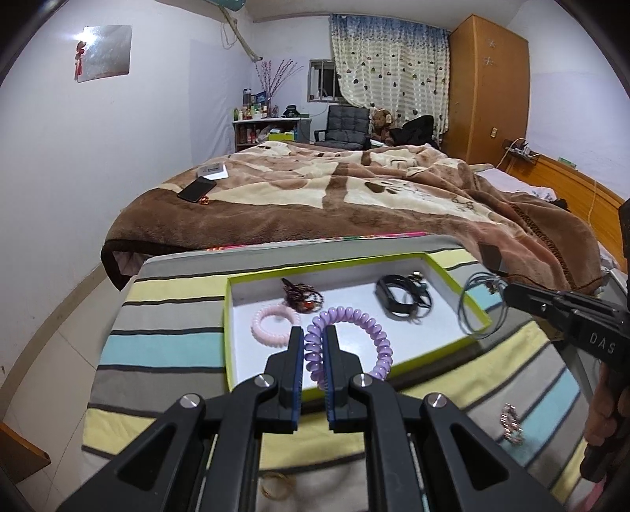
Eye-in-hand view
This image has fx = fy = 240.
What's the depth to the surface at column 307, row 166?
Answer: ~97.9 cm
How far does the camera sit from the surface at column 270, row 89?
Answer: ~214.2 cm
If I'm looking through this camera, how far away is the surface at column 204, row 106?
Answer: ~158.2 cm
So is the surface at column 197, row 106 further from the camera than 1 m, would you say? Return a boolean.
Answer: True
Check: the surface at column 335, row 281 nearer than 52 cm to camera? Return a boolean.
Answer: True
